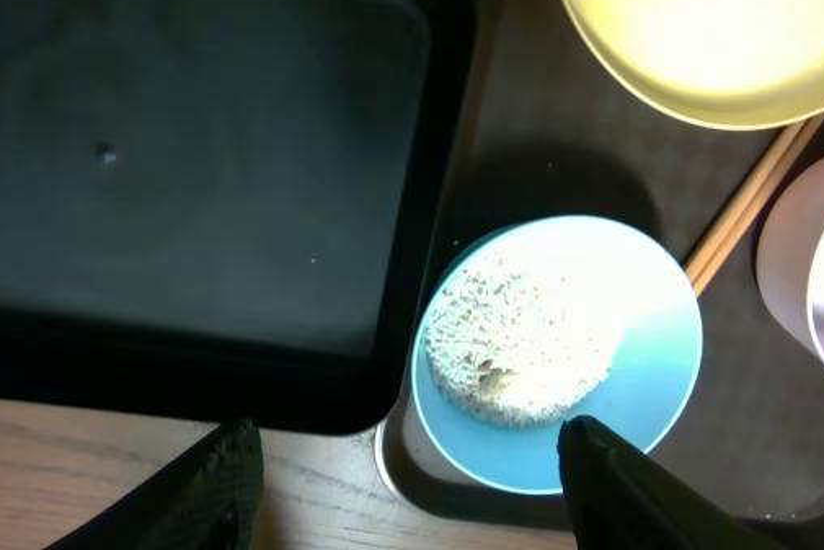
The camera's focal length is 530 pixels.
<question>Should you shift left or right to be lined up with the black tray near x=168, y=124?
a: right
b: left</question>
<answer>b</answer>
<question>would 7cm of forward travel leave the gripper short of the black tray near x=168, y=124
a: No
b: Yes</question>
<answer>b</answer>
<question>Operator here: in the gripper camera, should I jog up or down to aim at the black tray near x=168, y=124?
a: down
b: up</question>
<answer>b</answer>
